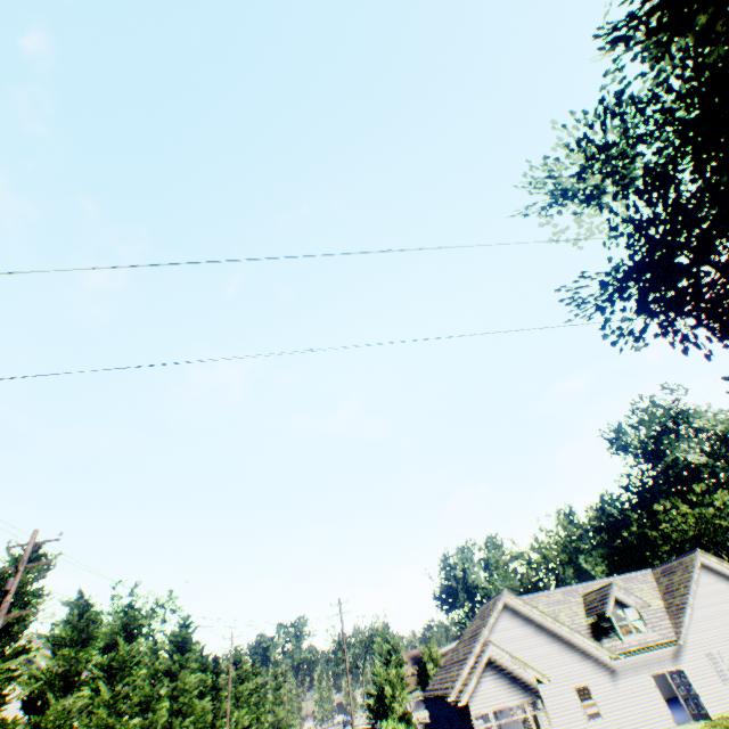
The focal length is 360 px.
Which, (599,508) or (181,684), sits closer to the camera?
(181,684)

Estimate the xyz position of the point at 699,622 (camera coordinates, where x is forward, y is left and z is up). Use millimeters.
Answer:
(23750, -21857, -16811)

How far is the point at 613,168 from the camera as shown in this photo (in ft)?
24.9

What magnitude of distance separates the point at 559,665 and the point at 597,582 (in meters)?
10.3

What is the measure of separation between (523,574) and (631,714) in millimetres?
60515

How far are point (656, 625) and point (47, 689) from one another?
3521 cm

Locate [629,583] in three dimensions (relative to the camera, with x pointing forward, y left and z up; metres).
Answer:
(28.86, -20.97, -17.36)

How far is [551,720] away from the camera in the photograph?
20375mm

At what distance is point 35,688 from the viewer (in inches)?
684

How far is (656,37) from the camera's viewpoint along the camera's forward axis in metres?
3.79

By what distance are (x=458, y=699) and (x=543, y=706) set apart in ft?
15.3

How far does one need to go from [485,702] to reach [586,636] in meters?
7.78

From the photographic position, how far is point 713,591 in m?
25.0

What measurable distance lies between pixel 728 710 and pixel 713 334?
28.9m

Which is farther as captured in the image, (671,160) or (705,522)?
(705,522)

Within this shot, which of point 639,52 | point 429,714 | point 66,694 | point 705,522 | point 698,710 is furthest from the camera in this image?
point 705,522

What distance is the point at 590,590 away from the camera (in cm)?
2700

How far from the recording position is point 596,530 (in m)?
74.3

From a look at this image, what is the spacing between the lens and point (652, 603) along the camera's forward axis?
26359 mm

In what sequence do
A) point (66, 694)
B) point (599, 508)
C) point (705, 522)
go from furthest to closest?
1. point (599, 508)
2. point (705, 522)
3. point (66, 694)

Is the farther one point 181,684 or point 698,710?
point 181,684

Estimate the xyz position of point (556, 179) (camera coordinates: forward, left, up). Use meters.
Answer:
(8.25, -4.34, 4.19)

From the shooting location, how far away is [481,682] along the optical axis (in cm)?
2048
